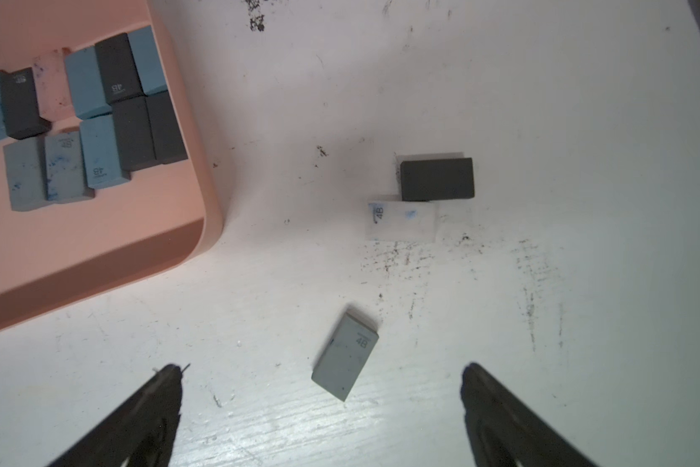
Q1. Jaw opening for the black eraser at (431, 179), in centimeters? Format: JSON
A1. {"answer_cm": 2.5}

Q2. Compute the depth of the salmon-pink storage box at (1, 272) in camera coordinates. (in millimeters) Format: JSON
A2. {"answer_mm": 205}

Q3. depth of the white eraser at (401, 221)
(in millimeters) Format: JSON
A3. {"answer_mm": 184}

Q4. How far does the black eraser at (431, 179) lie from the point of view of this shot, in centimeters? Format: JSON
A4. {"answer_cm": 18.6}

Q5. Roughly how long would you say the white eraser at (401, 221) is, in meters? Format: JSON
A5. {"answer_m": 0.044}

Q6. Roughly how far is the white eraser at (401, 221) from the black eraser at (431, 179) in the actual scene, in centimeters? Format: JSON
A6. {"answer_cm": 3.3}

